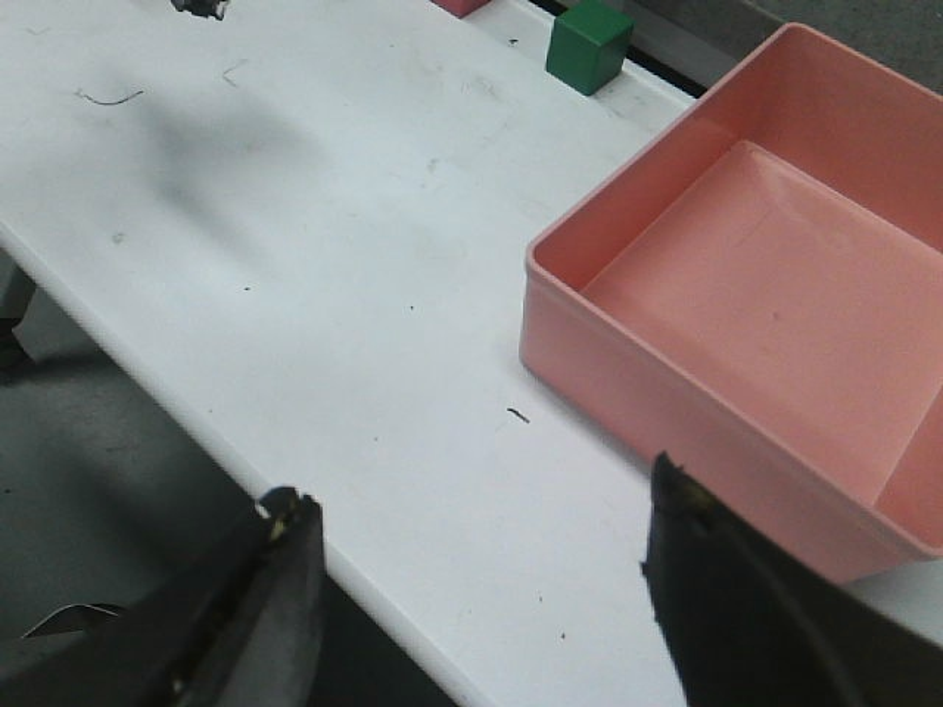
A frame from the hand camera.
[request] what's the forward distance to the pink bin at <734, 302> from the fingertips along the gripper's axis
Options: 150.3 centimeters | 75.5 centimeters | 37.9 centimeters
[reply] 37.9 centimeters
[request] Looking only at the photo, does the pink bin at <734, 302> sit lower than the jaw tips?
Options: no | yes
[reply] no
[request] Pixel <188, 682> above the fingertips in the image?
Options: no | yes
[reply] no
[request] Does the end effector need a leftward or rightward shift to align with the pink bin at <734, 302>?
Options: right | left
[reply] right
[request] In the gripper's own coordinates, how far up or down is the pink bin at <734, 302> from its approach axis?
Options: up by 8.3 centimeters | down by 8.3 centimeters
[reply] down by 8.3 centimeters
